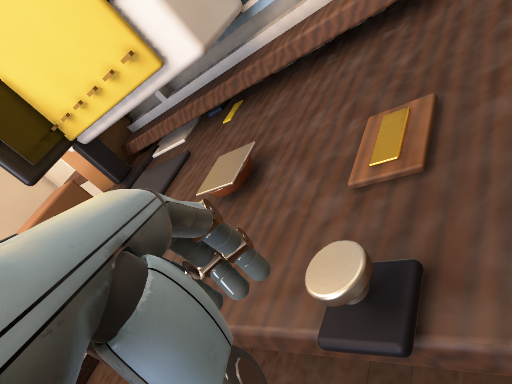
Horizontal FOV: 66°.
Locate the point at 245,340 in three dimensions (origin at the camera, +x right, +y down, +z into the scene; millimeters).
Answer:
(-13, 182, 479)

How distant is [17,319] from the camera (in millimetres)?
64

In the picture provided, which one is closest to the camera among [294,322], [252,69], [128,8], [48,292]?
[48,292]

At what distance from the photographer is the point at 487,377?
95.0 cm

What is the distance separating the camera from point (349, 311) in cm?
35.5

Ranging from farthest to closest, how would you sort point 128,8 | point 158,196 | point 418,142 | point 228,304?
point 128,8
point 228,304
point 418,142
point 158,196

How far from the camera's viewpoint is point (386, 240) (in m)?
0.409

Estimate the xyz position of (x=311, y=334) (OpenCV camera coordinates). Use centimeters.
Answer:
(5.6, 14.3, 39.3)

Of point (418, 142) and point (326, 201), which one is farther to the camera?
point (326, 201)

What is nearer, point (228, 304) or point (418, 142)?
point (418, 142)

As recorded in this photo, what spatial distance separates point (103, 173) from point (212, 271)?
1.240 m

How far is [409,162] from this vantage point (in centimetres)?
45.0

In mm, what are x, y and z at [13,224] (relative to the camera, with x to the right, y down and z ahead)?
(-1332, 178, 2147)

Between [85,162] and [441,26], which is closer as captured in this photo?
[441,26]

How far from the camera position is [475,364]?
301 millimetres

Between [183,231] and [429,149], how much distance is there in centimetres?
37.1

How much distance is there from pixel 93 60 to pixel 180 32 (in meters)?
0.265

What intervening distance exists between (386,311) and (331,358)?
41.43 inches

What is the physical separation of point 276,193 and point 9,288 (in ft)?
1.874

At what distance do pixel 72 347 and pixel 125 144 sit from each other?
147.2 centimetres

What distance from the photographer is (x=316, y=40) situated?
85.5cm

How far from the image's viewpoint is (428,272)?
1.149ft

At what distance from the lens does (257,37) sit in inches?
39.68
